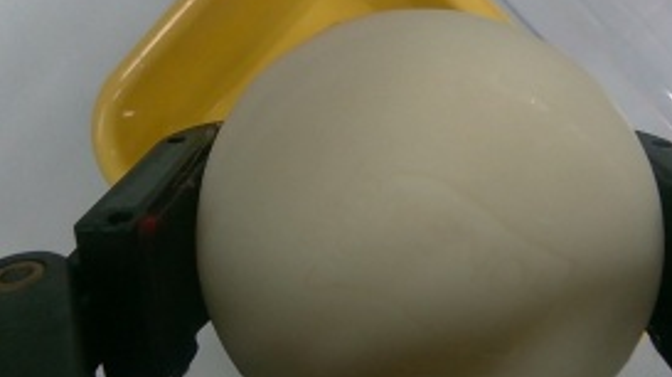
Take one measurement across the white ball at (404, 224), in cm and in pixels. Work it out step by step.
Actual size ≈ 6.6 cm
Edges: (200, 224), (660, 224)
Size in pixels = 660 - 200 = 460 px
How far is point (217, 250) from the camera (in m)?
0.076
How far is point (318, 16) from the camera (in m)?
0.146
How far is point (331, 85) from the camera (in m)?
0.072
